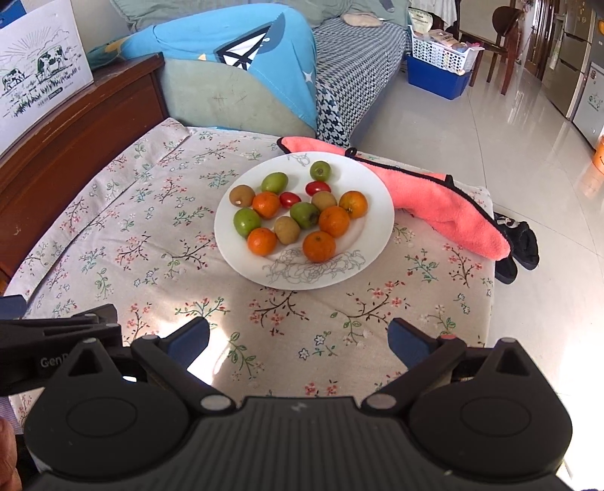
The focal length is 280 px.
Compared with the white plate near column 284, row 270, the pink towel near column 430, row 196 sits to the right in the photo.
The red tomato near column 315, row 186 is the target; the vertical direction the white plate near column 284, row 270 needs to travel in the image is up.
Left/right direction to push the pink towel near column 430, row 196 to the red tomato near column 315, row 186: left.
